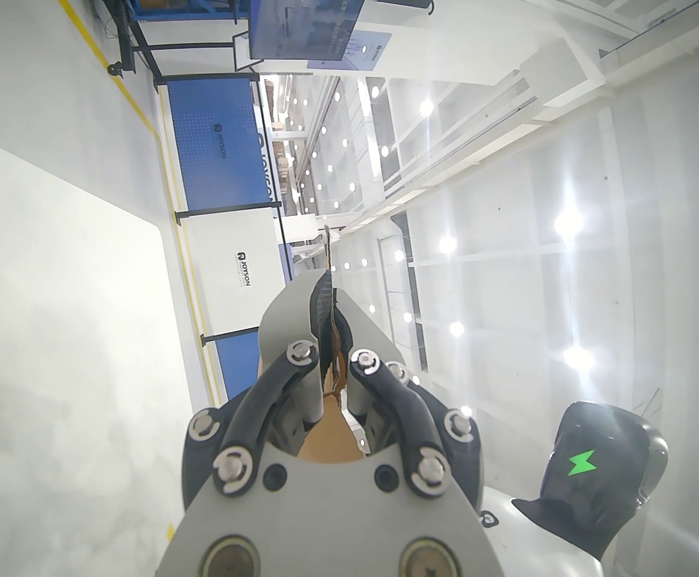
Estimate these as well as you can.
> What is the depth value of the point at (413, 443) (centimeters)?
6.3 centimeters
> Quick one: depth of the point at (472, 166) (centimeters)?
433.6 centimeters
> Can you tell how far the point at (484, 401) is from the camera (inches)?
180.9 inches
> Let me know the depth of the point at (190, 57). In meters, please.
2.531 meters
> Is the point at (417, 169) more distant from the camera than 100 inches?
Yep
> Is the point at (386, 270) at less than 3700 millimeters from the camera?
Nope
